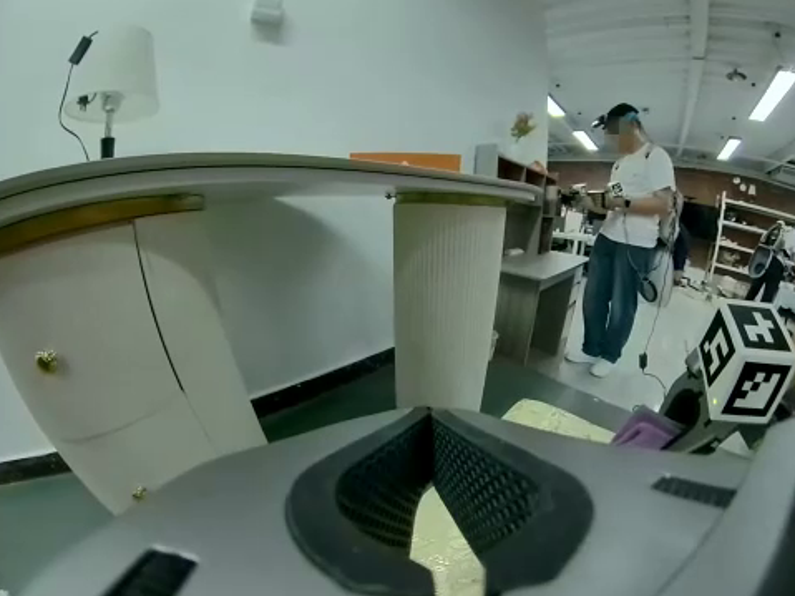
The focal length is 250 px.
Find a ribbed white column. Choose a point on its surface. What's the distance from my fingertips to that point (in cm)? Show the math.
Where the fingertips would meet: pixel (442, 401), depth ≈ 11.0 cm
Ribbed white column: pixel (448, 248), depth ≈ 52.3 cm
Forward = object depth − fingertip depth = 52.3 − 11.0 = 41.3 cm
Right of the fingertips ≈ 4.1 cm
Down from the fingertips ≈ -13.6 cm
Total distance = √(forward² + right² + down²) = √(41.3² + 4.1² + (-13.6)²) = 43.7 cm
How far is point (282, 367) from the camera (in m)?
0.786
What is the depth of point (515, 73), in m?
1.253
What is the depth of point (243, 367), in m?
0.689
